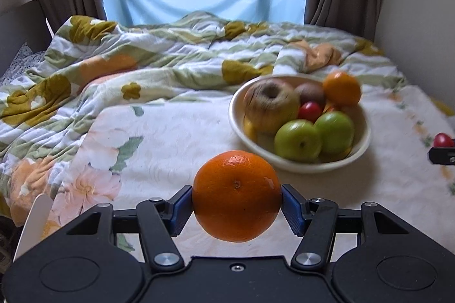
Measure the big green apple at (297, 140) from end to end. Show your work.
Physical size: about 5.1 cm
Opposite edges: (274, 140), (320, 140)
Apparent size = 320 - 274 = 46 px
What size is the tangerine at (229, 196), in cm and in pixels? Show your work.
Physical size: about 4.9 cm
Opposite edges: (192, 201), (280, 190)
Apparent size = sqrt((280 - 192)^2 + (201 - 190)^2) = 89 px
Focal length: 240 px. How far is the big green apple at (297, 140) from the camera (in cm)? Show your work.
Depth = focal length * physical size / apparent size = 240 * 5.1 / 46 = 26.6 cm
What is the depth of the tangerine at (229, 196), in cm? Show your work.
Depth = focal length * physical size / apparent size = 240 * 4.9 / 89 = 13.2 cm
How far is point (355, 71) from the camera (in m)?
0.824
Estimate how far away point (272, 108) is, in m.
0.277
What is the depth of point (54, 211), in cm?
22.0
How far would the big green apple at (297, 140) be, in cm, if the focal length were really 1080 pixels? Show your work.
Depth = focal length * physical size / apparent size = 1080 * 5.1 / 46 = 119.7 cm
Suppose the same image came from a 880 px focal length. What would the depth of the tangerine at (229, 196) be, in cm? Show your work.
Depth = focal length * physical size / apparent size = 880 * 4.9 / 89 = 48.4 cm
